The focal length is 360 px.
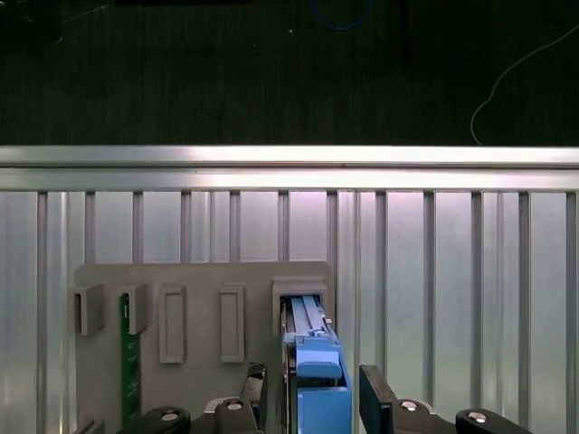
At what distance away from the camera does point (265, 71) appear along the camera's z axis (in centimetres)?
105.9

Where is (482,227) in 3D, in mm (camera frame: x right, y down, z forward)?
(158, 5, 292)

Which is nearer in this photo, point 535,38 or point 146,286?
point 146,286

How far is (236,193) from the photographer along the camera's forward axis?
0.954 ft

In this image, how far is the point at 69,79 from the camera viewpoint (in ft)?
3.465

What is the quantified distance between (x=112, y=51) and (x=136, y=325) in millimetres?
1071

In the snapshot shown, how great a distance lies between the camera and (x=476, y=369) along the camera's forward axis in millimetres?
291

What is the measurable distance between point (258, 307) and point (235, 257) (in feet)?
0.145

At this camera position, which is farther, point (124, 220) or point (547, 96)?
point (547, 96)

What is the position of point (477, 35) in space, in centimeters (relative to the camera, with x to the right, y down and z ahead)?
(57.2, -56.7, 107.9)

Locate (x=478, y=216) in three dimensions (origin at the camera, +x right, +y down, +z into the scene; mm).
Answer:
(155, -4, 292)

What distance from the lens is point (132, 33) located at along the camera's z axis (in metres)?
1.054

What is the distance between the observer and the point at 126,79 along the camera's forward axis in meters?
1.055

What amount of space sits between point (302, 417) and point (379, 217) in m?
0.189

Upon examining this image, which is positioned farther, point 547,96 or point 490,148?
point 547,96

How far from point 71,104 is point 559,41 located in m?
1.493

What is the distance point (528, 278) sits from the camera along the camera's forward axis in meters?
0.291

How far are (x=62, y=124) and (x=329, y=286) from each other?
43.41 inches

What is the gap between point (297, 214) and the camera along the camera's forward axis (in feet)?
0.950

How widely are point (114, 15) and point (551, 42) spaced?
1.326 m

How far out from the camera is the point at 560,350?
11.47 inches
